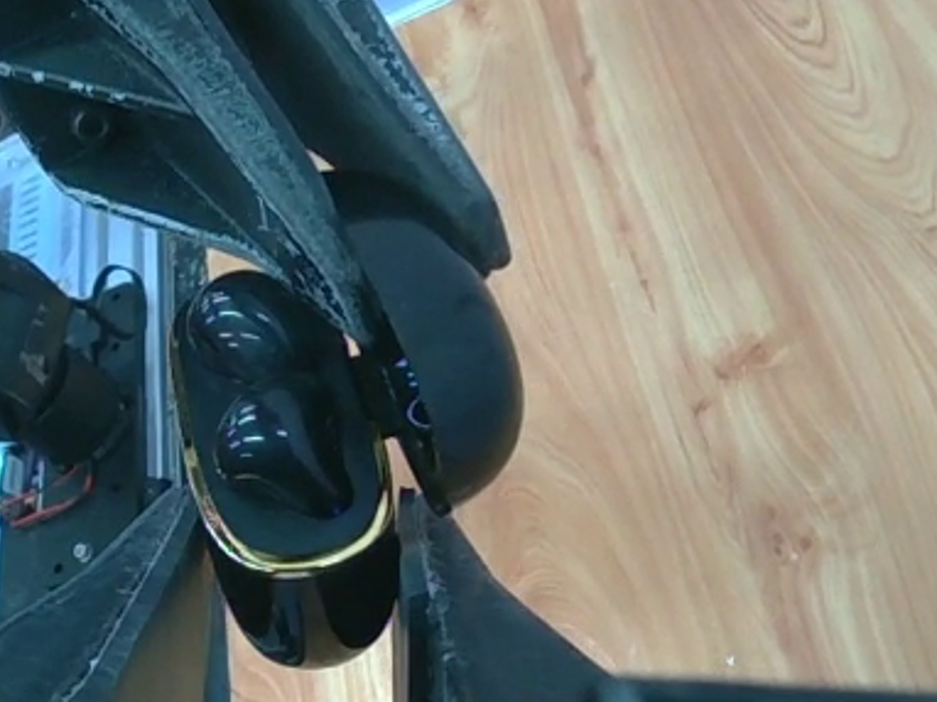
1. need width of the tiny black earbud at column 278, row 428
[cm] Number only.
1.4
